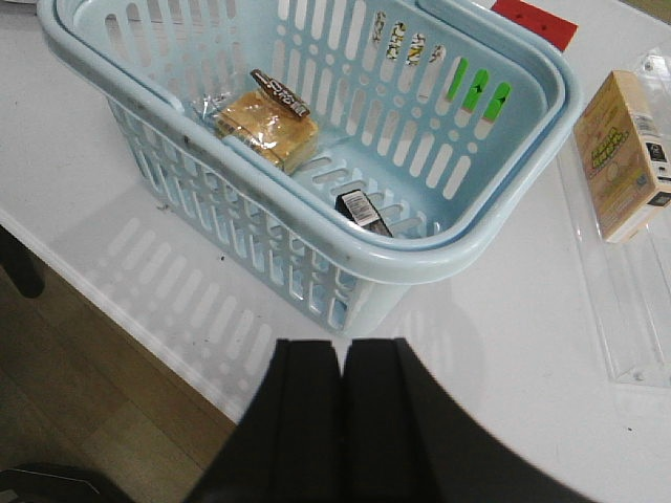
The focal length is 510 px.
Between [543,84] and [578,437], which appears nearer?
[543,84]

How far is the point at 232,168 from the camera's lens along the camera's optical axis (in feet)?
0.88

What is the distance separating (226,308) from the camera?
0.42 m

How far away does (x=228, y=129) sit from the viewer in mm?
457

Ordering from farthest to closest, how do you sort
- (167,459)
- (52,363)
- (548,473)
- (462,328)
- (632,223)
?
(52,363) → (167,459) → (632,223) → (462,328) → (548,473)

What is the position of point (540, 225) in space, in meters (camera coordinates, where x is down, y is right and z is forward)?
(-0.013, 0.206, 0.512)

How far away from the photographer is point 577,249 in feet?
1.65

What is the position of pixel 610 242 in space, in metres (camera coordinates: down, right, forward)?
(0.003, 0.270, 0.505)

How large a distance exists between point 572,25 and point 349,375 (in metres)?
0.57

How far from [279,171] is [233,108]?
8.92 inches

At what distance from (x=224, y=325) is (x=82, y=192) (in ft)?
0.60

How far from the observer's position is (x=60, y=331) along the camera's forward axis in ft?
3.89

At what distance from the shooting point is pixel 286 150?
1.498ft

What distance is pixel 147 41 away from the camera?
0.40 metres

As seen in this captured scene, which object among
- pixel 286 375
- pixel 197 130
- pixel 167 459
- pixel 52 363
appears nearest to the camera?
pixel 286 375

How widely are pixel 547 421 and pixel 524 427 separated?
2.0cm

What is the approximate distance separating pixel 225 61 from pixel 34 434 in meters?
0.95

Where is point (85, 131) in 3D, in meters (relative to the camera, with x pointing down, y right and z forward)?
(-0.104, -0.238, 0.503)

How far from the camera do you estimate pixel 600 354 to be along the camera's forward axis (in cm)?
44.3

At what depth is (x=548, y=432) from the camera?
40.0 cm

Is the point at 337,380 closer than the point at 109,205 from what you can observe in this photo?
Yes

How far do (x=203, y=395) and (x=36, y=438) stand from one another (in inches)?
35.02

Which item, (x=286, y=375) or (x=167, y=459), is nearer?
(x=286, y=375)
